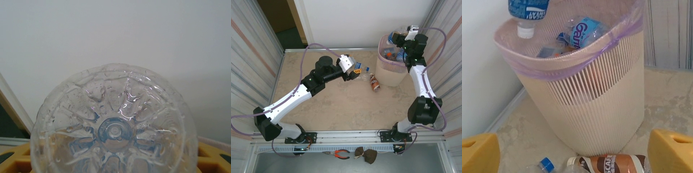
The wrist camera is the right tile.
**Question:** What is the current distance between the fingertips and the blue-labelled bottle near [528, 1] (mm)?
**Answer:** 298

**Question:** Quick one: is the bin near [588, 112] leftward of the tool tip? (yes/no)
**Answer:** No.

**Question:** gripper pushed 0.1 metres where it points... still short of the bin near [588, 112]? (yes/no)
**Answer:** Yes.

